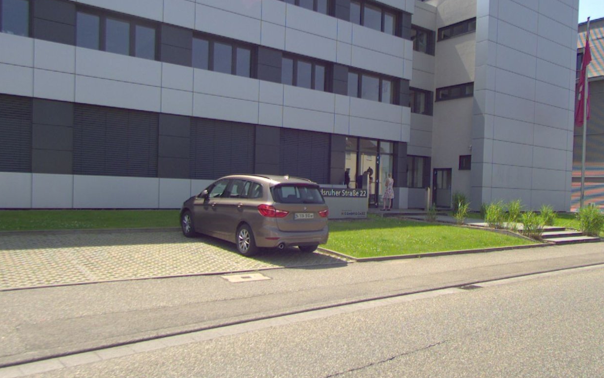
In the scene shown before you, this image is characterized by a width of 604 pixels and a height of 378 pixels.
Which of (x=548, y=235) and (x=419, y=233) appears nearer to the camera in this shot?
(x=419, y=233)

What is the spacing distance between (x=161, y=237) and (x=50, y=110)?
7123mm

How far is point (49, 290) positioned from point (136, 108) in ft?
37.7

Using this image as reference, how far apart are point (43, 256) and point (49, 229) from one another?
2961 millimetres

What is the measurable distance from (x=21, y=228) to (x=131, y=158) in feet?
20.6

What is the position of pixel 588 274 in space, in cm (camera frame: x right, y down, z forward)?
(582, 167, 964)

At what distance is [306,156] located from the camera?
70.8 feet

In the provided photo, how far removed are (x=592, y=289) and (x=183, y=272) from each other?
689 cm

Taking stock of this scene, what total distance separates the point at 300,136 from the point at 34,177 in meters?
10.3

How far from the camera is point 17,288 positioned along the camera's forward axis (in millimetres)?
6677

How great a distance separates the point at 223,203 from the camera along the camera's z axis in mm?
10735

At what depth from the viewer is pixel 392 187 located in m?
22.0

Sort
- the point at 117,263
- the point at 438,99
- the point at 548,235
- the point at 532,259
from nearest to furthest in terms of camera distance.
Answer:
the point at 117,263, the point at 532,259, the point at 548,235, the point at 438,99

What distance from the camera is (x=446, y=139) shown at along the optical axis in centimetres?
2658

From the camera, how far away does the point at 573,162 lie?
3511cm

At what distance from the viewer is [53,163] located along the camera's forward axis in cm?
1592

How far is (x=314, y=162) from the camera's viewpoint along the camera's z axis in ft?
71.6

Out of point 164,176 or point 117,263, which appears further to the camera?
point 164,176

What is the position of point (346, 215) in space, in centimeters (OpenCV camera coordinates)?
(153, 87, 1666)

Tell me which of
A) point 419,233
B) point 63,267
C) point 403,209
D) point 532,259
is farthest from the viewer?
point 403,209

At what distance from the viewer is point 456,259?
1081 cm

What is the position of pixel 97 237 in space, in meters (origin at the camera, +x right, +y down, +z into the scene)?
(-4.68, 1.08, 11.36)

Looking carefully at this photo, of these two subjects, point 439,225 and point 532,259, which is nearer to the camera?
point 532,259
